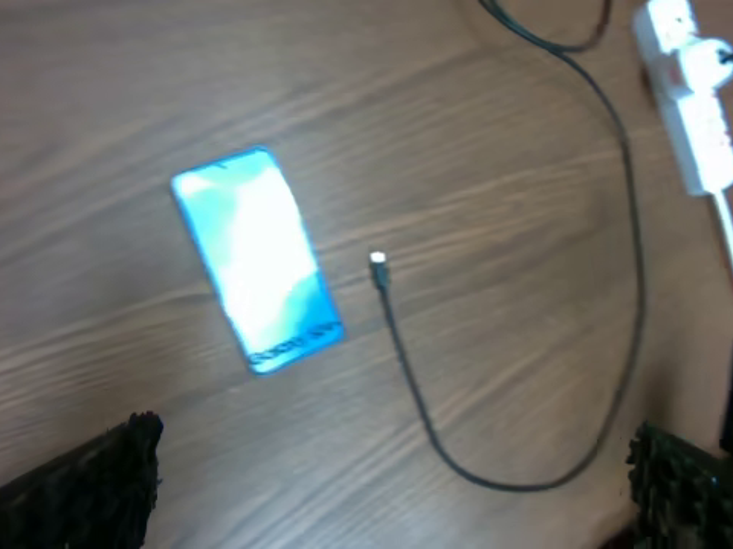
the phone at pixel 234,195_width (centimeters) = 7.5
